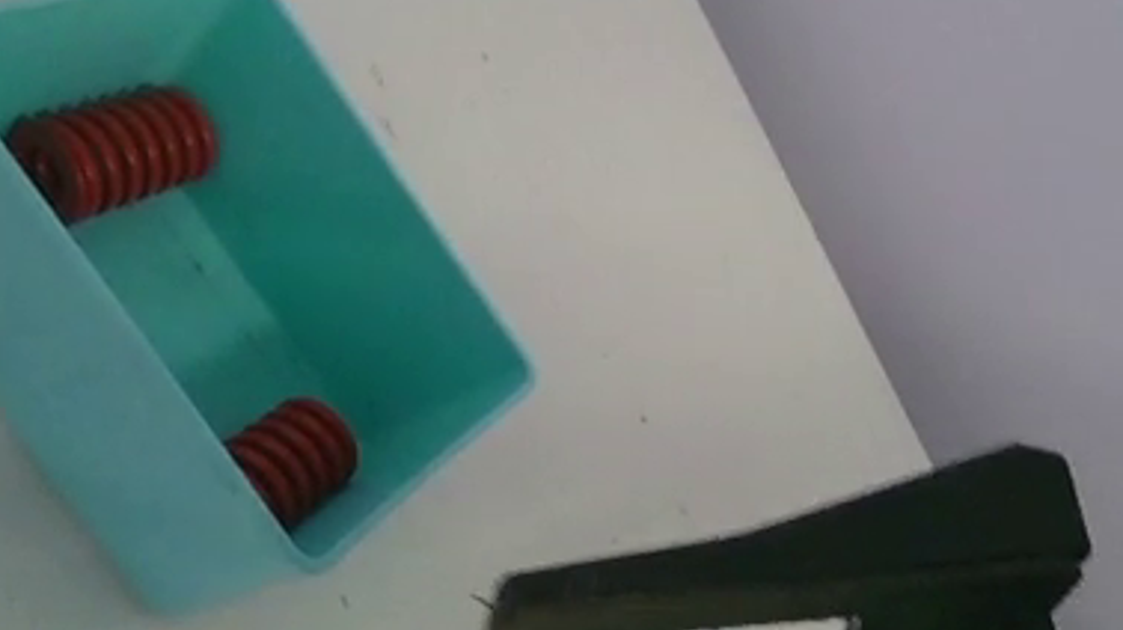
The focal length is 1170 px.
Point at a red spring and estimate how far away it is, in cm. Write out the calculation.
Pixel: (111, 153)
Endpoints: (102, 98), (127, 202)
Apparent size = √((127 − 102)² + (202 − 98)²) = 107 px
Physical size ≈ 2.8 cm
Depth = focal length × physical size / apparent size = 1170 × 2.8 / 107 = 30.6 cm
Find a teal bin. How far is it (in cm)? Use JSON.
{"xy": [132, 337], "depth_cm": 23.8}
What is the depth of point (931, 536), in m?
0.144
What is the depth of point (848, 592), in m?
0.146
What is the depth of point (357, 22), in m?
0.452
